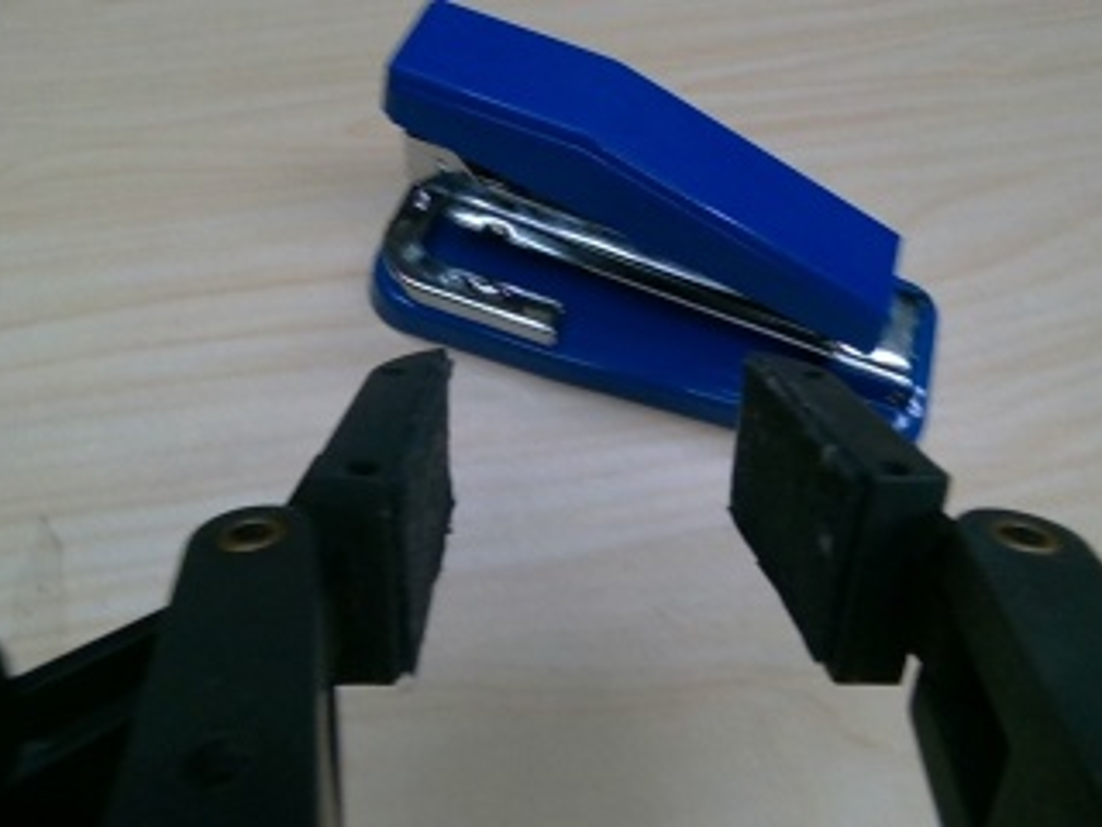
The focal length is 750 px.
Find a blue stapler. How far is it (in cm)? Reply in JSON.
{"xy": [614, 253], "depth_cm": 16.6}
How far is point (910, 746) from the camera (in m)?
0.148
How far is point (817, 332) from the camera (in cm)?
16.5
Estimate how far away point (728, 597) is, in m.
0.160
